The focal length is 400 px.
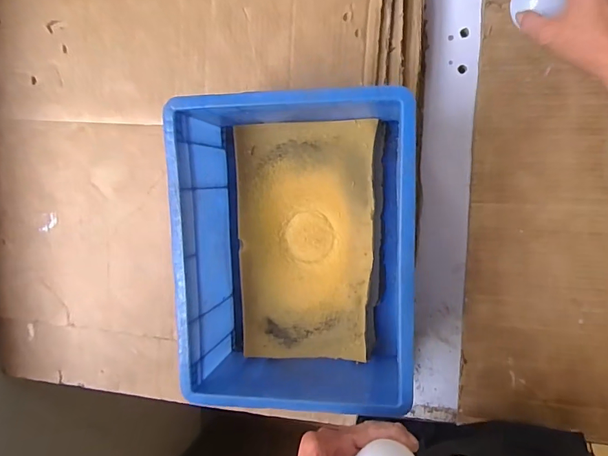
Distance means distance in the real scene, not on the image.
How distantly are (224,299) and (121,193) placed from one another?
22.9cm

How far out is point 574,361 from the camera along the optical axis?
1.699 feet

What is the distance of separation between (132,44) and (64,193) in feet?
0.793

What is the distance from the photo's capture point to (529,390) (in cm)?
53.5

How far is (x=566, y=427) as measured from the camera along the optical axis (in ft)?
1.730

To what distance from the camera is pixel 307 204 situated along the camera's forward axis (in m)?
0.504

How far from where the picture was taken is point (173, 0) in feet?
1.869

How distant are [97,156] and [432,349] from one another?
565 mm

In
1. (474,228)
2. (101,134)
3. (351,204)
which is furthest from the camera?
(101,134)

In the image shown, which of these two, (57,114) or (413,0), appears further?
(57,114)

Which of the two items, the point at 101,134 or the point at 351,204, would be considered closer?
the point at 351,204

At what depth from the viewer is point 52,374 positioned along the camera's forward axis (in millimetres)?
706

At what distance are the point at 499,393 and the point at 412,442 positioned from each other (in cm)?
26.2

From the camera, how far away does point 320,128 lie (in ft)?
1.576

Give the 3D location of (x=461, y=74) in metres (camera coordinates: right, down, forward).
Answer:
(0.218, -0.211, 0.538)

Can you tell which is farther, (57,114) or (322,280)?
(57,114)

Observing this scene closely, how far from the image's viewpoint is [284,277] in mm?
524

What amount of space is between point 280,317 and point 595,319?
42.5 centimetres

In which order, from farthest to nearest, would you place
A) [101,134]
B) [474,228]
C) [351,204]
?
1. [101,134]
2. [474,228]
3. [351,204]

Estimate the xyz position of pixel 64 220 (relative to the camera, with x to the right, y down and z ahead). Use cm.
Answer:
(-36.2, -1.0, 64.8)

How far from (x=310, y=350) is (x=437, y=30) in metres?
0.467

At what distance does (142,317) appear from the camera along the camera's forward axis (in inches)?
24.36

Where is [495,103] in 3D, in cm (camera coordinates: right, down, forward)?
(25.5, -16.6, 51.4)
